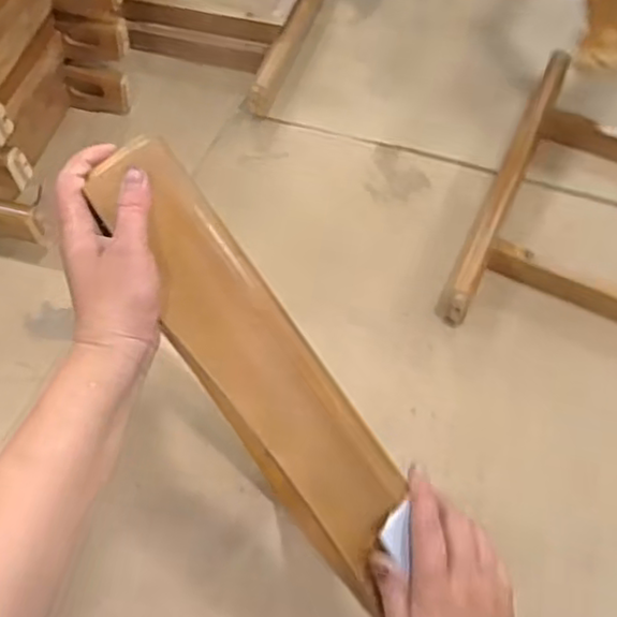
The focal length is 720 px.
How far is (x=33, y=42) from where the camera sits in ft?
3.031

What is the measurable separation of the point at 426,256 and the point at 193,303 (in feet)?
1.879

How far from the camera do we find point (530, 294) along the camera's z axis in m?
0.952

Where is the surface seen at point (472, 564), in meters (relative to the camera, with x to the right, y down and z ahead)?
(0.101, 0.162, 0.510)

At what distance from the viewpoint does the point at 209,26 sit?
1.115 m

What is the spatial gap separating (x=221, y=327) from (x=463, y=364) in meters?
0.512

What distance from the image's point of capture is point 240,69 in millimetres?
1128

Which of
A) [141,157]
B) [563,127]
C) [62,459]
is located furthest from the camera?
[563,127]

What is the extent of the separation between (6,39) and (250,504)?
0.648 m

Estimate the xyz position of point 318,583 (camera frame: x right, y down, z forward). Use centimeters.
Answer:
(0.4, 27.2, 77.3)

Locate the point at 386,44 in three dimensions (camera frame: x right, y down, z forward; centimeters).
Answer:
(13.2, -45.7, 122.7)

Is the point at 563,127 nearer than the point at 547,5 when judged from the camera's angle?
Yes

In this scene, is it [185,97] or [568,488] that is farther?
[185,97]

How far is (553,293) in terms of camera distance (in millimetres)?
946

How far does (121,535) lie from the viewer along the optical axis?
0.784 meters

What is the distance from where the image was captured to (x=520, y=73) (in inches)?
46.13

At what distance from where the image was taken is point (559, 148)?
1.106m

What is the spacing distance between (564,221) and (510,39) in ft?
1.144

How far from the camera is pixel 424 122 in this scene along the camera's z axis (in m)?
1.126

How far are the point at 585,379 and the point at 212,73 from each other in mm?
696

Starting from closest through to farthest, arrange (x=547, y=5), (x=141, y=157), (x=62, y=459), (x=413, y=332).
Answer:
(x=62, y=459)
(x=141, y=157)
(x=413, y=332)
(x=547, y=5)

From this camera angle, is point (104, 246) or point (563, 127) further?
point (563, 127)

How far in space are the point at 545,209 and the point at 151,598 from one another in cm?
74.1
